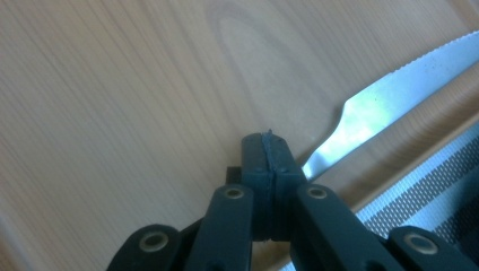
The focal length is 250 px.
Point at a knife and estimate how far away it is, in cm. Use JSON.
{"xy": [395, 94], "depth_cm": 11.6}
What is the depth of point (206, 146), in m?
0.116
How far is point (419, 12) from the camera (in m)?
0.125
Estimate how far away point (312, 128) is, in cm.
11.8
